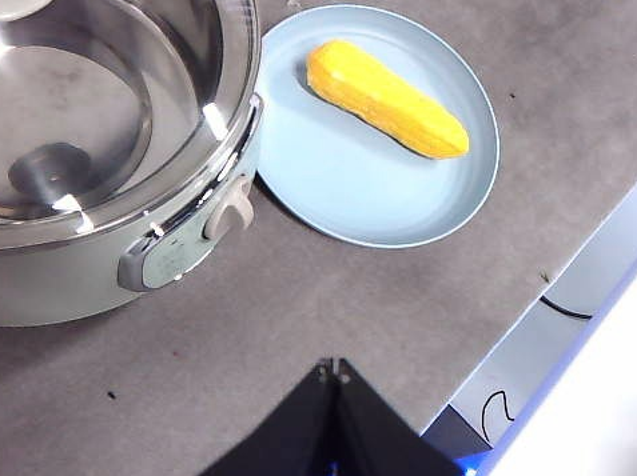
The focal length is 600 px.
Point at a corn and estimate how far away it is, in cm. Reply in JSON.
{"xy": [345, 75], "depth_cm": 43.0}
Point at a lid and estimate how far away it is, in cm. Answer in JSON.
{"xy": [51, 123], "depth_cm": 35.4}
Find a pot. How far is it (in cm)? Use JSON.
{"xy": [80, 106], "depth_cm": 36.0}
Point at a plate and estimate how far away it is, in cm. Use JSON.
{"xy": [342, 175], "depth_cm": 43.0}
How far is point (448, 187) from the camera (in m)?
0.451
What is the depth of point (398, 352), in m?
0.408
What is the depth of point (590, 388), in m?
0.442
